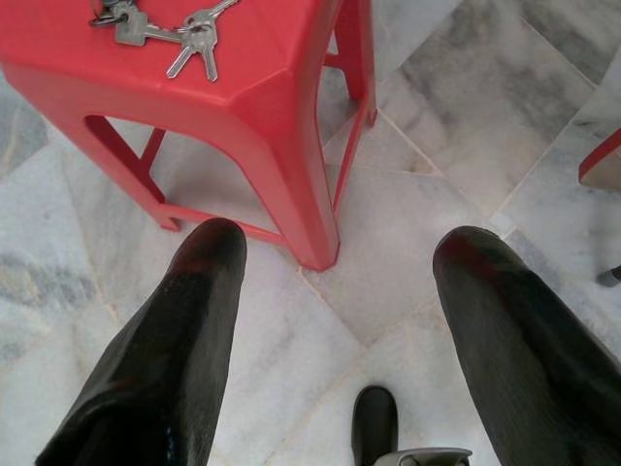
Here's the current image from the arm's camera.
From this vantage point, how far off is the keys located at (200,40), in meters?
0.271 m

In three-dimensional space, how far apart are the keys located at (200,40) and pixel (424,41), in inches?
24.8 in

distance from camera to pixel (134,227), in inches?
28.4 in

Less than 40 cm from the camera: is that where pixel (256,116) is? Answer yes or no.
Yes

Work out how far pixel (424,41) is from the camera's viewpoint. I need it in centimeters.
76.7 cm

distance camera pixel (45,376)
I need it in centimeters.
67.6 cm

